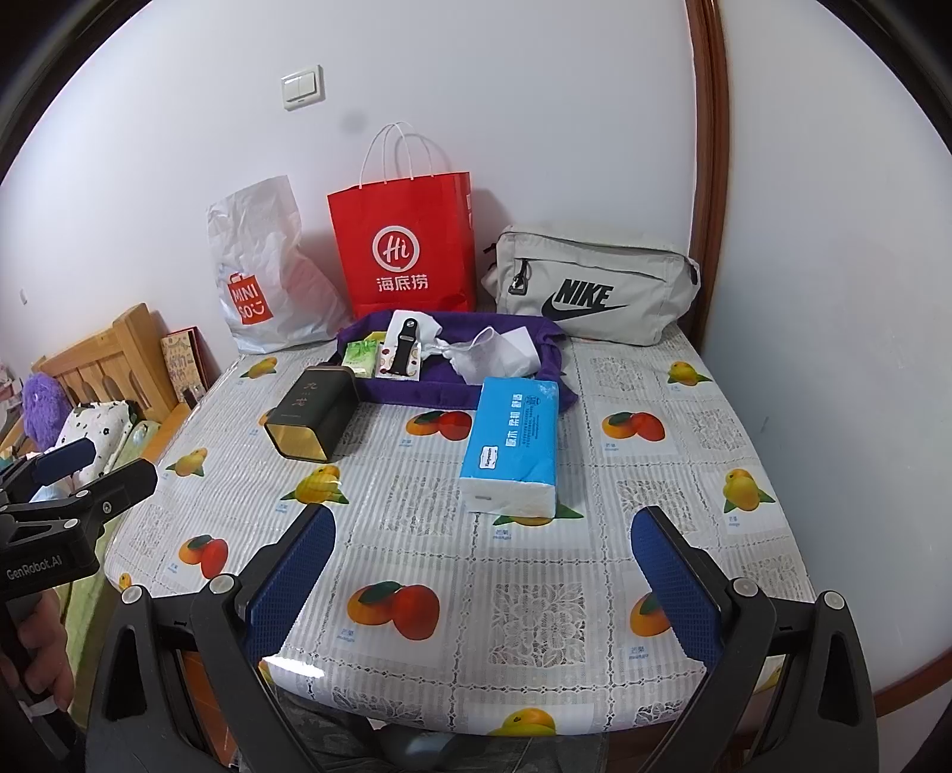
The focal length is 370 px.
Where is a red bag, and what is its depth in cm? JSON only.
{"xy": [404, 234], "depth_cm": 55.4}
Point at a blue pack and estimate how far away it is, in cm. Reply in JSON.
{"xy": [507, 476], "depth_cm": 32.0}
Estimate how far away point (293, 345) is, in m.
0.626
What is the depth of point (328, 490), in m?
0.385
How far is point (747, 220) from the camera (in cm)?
48.9
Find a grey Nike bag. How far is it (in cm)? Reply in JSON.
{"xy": [603, 283], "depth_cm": 55.2}
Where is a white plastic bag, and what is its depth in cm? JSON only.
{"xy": [279, 301], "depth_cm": 54.9}
